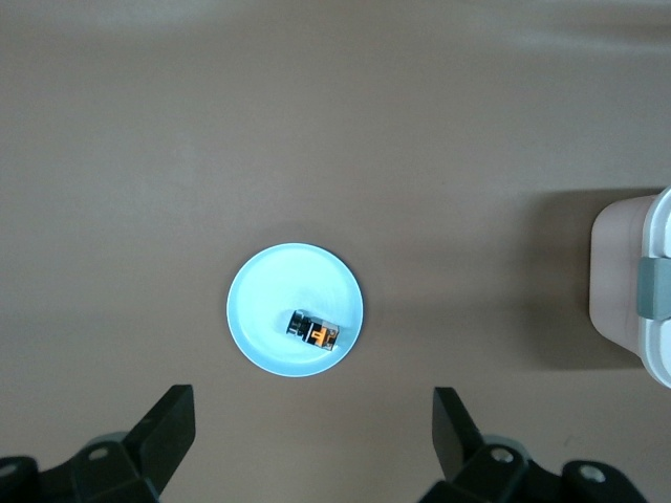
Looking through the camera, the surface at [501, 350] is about 58.3cm away.
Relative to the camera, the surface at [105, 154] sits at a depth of 55.3cm.
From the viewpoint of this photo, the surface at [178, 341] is 57.7cm away.
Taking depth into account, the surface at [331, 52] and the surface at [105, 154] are 33.9cm apart.
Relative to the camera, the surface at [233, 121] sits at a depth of 55.1cm.
